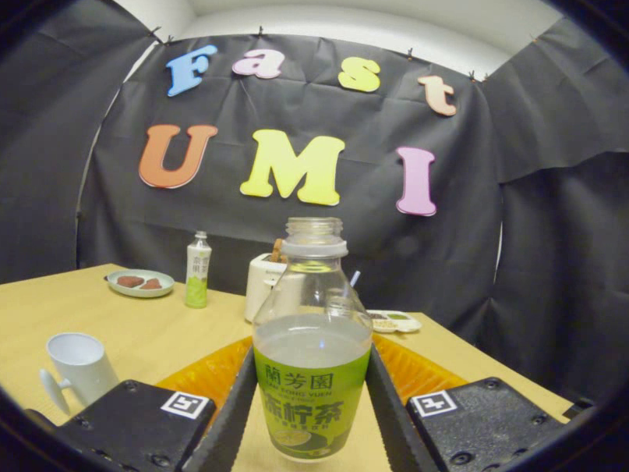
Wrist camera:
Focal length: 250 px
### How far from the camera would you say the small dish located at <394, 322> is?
Close to 60 centimeters.

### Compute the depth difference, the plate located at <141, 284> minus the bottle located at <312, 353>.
Roughly 49 centimeters farther from the camera.

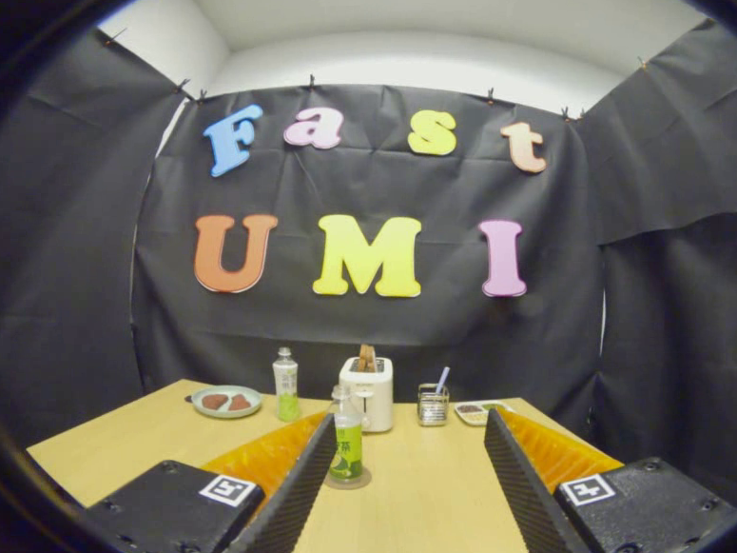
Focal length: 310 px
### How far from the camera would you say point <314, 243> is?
Close to 98 centimeters.

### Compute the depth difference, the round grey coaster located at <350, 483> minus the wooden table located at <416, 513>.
Roughly 9 centimeters farther from the camera.

